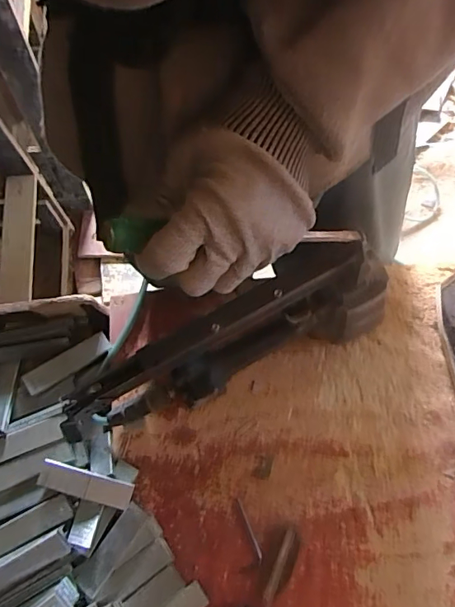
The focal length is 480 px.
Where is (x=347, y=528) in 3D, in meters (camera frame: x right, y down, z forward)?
(0.133, 0.250, 0.523)

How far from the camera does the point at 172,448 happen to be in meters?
0.554

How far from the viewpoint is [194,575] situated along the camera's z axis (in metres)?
0.502

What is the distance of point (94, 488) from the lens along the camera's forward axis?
520 mm

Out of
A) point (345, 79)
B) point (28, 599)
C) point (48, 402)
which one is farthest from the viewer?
point (48, 402)

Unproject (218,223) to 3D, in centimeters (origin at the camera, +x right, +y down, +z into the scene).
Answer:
(-0.5, -4.3, 25.8)

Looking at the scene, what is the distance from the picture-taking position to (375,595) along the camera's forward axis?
19.68 inches

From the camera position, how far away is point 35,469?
525mm

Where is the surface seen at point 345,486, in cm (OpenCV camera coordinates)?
(13.5, 20.8, 53.8)

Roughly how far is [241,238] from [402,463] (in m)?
0.405

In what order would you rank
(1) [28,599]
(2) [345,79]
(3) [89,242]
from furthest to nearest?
(3) [89,242] → (1) [28,599] → (2) [345,79]

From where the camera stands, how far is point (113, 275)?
1240mm

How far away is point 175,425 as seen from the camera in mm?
564

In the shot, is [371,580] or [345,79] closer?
[345,79]

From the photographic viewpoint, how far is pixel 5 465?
533 mm

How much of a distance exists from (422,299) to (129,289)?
79.4 centimetres

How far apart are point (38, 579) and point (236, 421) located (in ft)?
0.871

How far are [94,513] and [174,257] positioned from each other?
0.377 meters

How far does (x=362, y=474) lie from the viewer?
54.2 cm

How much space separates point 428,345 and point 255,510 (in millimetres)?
295

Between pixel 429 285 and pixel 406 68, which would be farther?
pixel 429 285

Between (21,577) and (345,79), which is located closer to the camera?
(345,79)

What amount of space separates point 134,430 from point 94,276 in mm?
797
